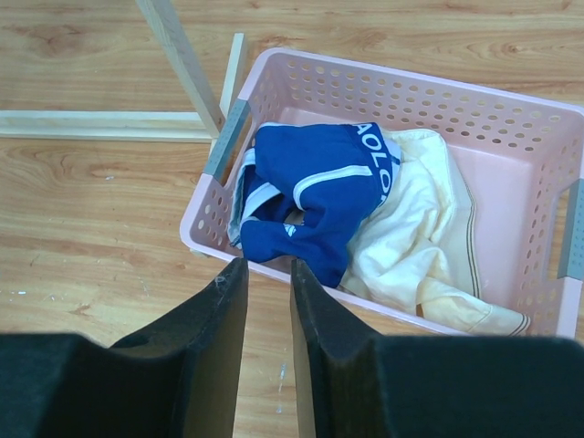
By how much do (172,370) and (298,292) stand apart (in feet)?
0.193

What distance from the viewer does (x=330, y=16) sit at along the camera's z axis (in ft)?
1.595

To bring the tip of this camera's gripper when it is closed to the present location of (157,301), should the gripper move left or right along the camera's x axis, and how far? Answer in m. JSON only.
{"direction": "left", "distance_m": 0.125}

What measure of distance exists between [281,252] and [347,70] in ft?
0.601

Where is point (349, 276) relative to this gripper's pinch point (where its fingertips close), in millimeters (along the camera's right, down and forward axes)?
(57, 29, 183)

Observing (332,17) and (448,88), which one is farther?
(332,17)

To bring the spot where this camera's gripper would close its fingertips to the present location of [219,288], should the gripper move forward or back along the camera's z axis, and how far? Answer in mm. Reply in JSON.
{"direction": "back", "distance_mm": 40}

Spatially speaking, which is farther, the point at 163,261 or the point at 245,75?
the point at 245,75

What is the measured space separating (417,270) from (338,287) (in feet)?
0.225

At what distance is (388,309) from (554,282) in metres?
0.124

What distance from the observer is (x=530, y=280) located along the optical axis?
32.3cm

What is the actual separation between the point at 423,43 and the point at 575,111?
199mm

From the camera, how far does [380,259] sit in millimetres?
316

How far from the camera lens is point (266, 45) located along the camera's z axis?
483 millimetres

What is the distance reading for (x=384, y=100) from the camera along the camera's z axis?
0.383 m

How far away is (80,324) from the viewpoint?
38.8 centimetres

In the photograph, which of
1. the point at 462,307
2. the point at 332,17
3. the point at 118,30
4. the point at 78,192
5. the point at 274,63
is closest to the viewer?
the point at 462,307

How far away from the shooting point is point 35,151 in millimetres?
469

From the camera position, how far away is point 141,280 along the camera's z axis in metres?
0.397

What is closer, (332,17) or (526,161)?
(526,161)

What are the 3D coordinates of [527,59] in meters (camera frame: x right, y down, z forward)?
(0.261, -0.176, 0.434)

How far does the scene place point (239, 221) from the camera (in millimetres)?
372

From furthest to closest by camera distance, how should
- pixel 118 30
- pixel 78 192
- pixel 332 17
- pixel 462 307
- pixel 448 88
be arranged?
pixel 118 30 → pixel 332 17 → pixel 78 192 → pixel 448 88 → pixel 462 307

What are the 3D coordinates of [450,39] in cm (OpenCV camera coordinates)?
(18.4, -20.8, 45.4)

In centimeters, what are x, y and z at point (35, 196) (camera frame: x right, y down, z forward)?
(-29.9, -2.6, 44.7)

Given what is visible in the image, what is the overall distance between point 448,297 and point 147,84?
0.419 meters

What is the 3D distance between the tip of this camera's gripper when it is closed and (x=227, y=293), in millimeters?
44
